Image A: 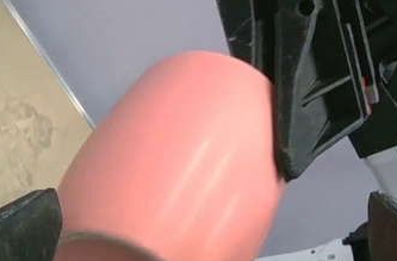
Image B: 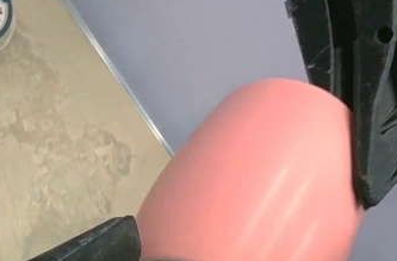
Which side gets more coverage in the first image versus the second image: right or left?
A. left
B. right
B.
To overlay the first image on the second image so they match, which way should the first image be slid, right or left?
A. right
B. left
A.
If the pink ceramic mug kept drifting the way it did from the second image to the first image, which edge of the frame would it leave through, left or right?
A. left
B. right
A.
